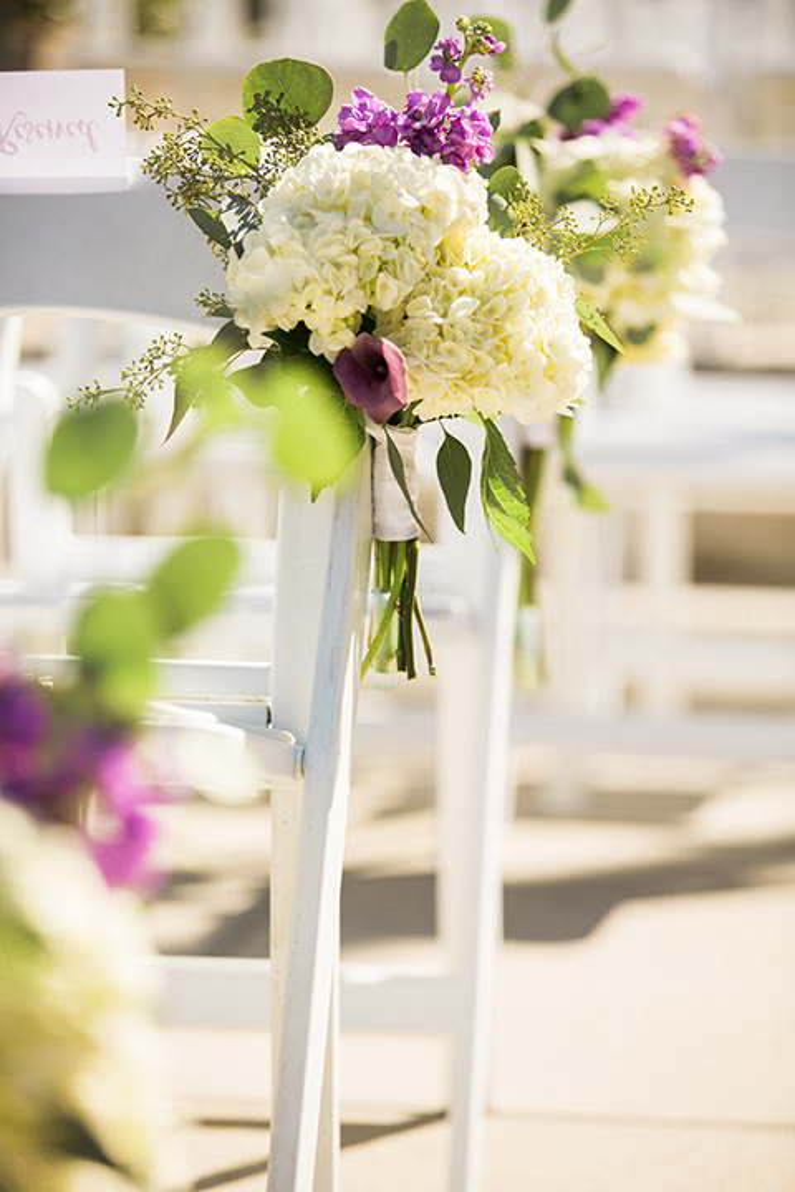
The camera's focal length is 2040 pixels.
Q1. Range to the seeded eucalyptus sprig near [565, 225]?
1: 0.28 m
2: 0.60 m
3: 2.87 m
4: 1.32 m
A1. 4

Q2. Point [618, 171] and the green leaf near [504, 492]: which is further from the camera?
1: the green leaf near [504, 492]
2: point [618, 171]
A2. 2

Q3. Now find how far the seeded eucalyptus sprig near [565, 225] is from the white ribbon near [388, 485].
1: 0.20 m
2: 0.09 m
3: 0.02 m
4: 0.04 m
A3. 1

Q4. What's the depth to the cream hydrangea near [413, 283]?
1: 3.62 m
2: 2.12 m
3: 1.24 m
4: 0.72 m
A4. 3

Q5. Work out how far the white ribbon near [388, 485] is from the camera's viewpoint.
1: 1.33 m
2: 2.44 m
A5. 1

